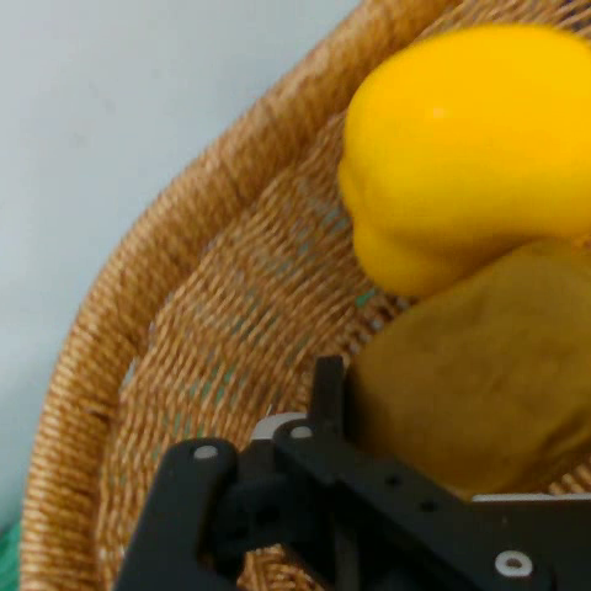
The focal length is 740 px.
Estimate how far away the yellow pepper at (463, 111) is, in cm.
18.8
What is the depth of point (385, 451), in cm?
16.5
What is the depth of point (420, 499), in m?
0.11
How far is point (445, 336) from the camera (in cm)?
16.9
